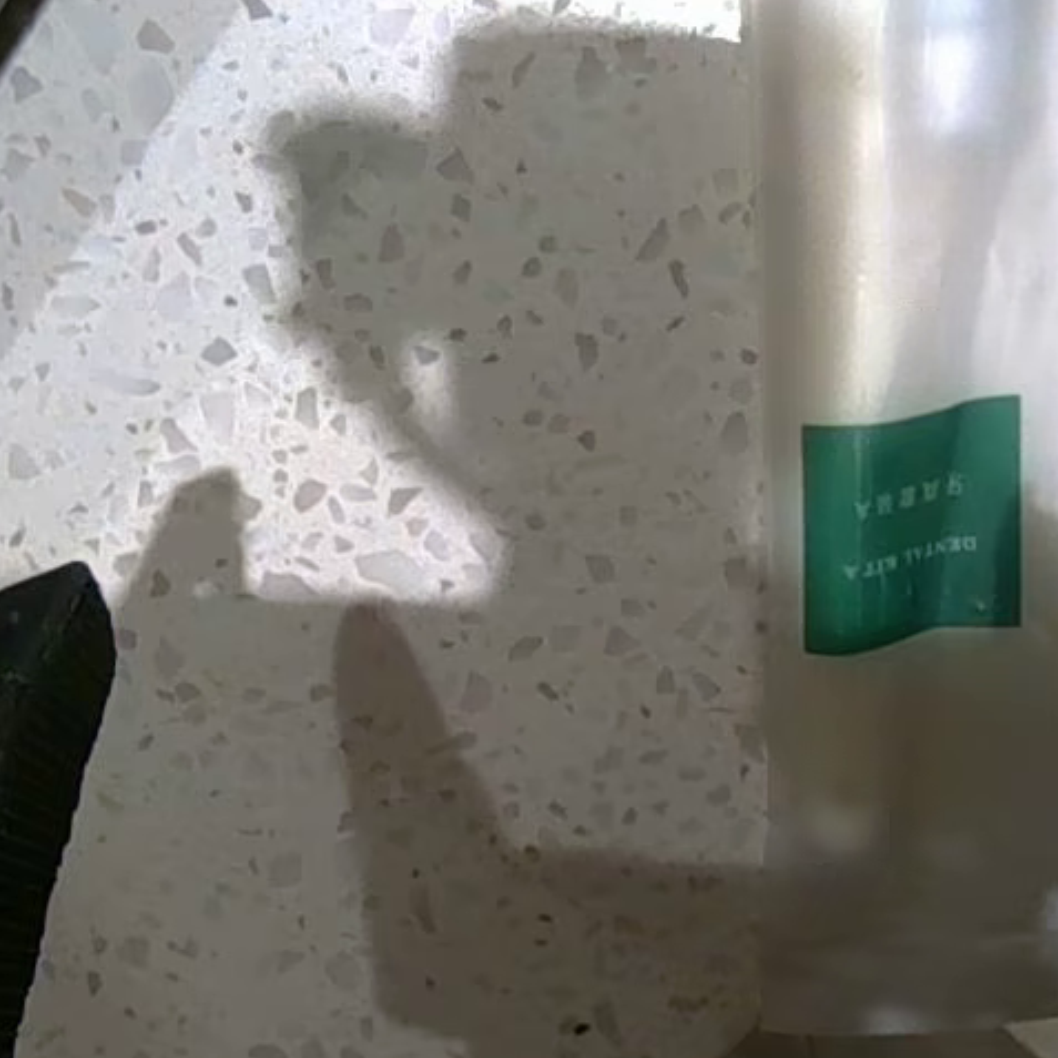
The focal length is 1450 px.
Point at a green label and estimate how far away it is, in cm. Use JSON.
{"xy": [914, 509], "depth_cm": 16.9}
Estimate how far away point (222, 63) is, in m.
0.168
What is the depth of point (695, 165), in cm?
16.7
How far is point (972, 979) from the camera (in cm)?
19.6
